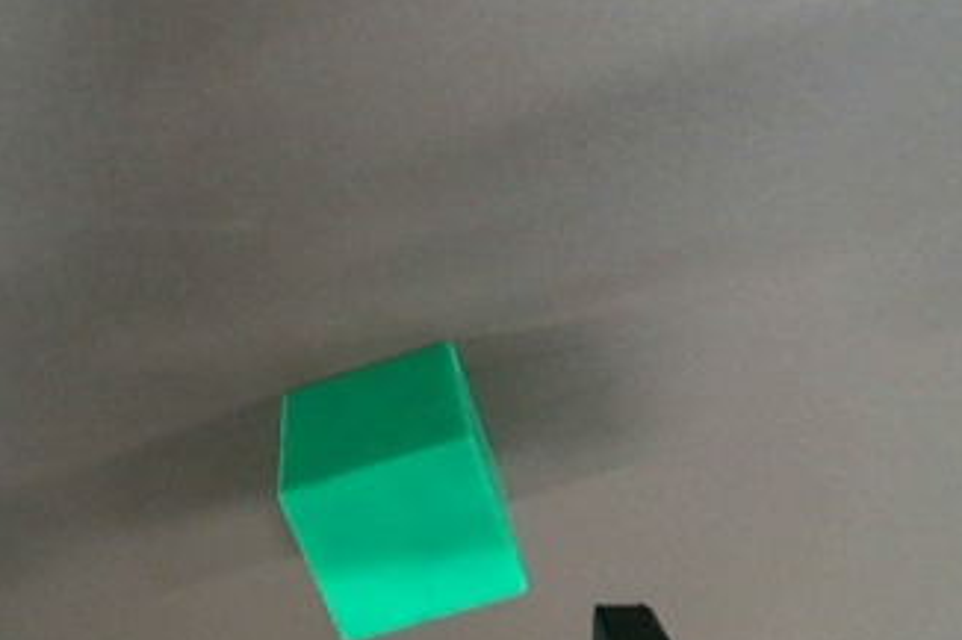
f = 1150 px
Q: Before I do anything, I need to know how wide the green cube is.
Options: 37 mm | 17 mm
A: 37 mm
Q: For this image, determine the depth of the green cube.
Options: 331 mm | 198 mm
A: 198 mm
